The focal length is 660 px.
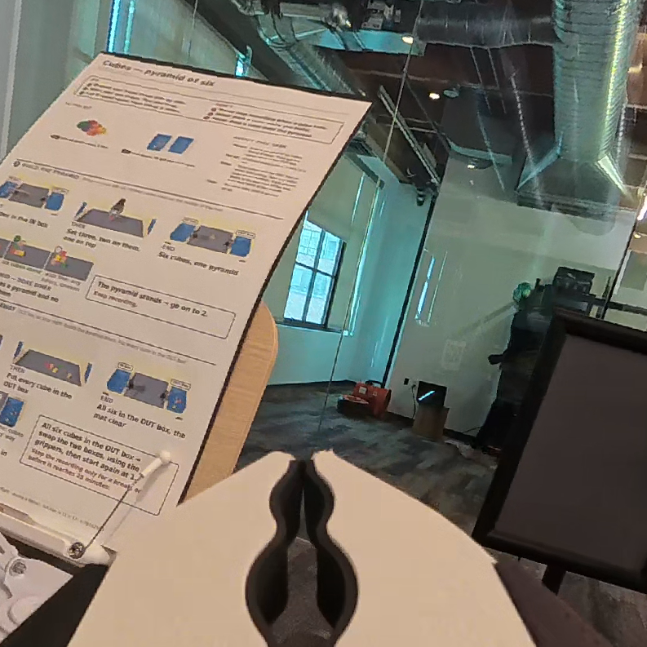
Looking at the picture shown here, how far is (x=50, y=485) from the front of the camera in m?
0.472

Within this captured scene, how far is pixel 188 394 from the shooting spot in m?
0.480

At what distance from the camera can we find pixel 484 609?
0.267 ft

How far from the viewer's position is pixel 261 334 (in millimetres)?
488

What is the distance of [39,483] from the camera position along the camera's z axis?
0.475m
